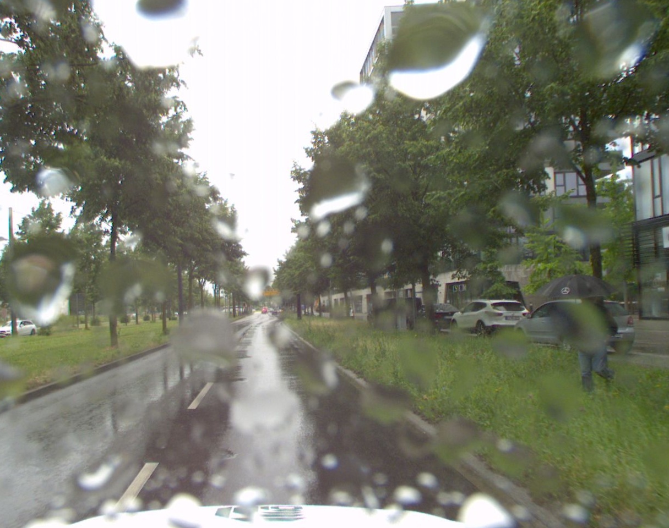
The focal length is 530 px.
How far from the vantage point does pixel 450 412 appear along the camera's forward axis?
21.2 ft

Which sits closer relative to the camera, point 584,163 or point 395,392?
point 395,392

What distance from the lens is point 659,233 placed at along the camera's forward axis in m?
28.4

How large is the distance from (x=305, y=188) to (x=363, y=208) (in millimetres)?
2721

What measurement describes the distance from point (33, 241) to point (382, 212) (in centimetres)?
2827

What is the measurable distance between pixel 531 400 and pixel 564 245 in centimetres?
3708

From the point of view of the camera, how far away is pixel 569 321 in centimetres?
866

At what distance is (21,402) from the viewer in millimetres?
8144

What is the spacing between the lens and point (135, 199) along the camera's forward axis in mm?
18181

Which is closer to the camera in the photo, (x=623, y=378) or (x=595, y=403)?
(x=595, y=403)

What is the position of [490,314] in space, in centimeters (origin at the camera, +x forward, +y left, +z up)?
(2105, -557, -192)

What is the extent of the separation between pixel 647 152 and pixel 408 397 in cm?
634

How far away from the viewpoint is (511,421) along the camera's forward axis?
5.91 m

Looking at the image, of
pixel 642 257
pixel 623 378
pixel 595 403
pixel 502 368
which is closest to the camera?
pixel 595 403

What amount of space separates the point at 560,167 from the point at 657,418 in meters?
7.01

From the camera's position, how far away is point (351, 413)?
7498 millimetres

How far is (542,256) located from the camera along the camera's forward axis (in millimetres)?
41126

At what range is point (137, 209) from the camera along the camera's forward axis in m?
20.1

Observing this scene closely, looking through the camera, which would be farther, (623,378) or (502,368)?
(502,368)

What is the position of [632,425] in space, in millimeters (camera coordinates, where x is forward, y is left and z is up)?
(5782, -2896, -1619)

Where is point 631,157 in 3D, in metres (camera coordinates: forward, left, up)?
(10.62, -5.10, 1.82)

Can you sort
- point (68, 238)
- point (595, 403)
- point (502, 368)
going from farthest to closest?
1. point (68, 238)
2. point (502, 368)
3. point (595, 403)

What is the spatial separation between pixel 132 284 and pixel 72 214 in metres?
49.3
